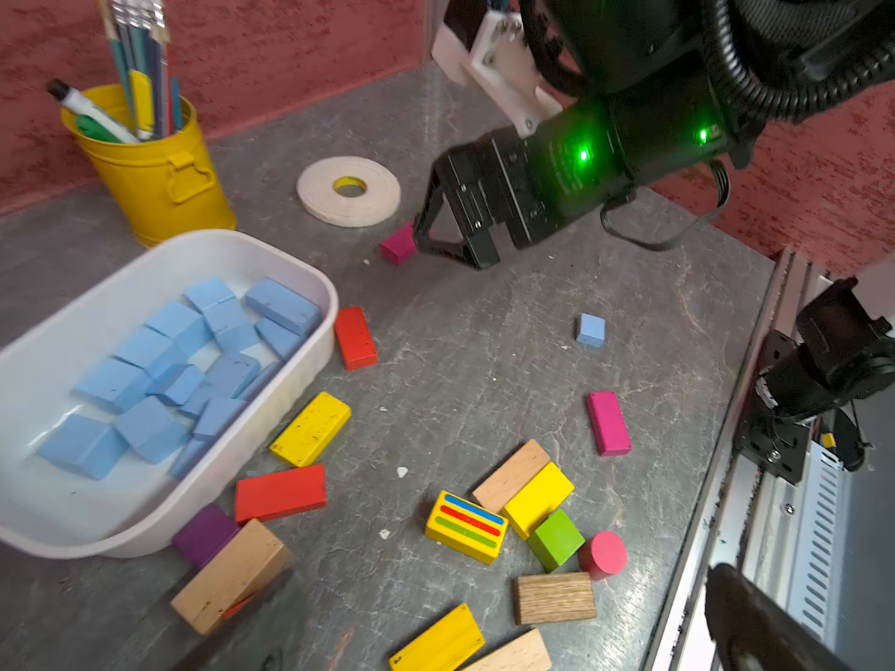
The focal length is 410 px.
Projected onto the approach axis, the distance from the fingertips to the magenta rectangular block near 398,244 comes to 0.416 m.
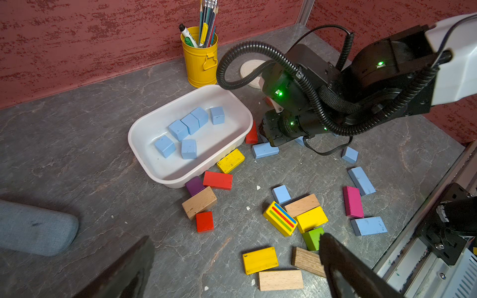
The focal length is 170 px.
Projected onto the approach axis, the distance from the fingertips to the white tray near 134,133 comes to 0.251 m.
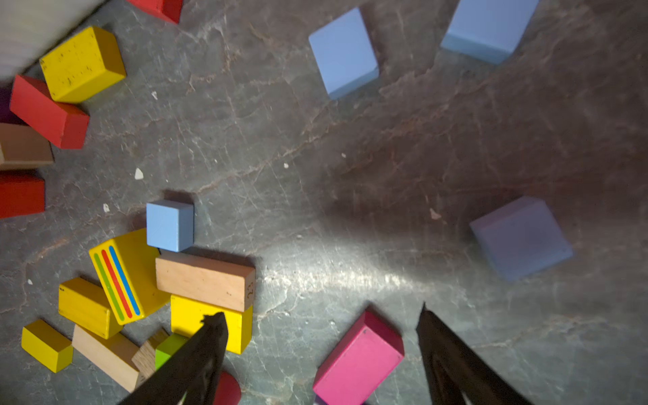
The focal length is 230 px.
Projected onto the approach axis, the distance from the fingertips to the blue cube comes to 0.075 m.
